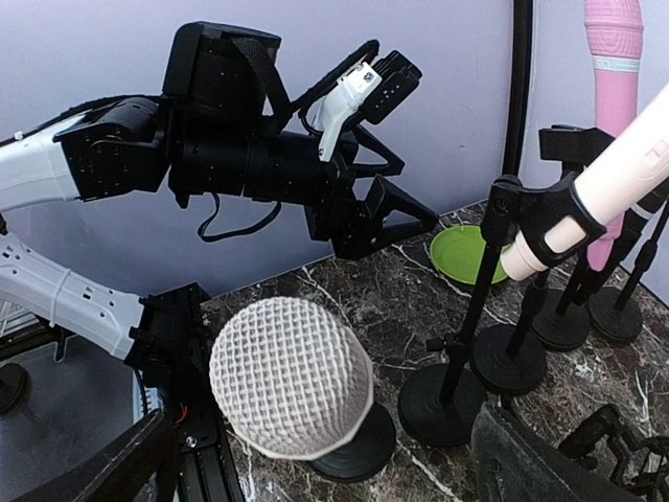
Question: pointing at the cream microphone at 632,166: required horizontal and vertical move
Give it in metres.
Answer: right 0.150 m / up 0.070 m

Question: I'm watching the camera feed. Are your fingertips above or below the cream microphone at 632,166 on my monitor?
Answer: below

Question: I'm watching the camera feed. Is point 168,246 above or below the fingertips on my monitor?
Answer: above

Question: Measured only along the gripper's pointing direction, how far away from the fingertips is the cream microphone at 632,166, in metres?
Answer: approximately 0.071 m

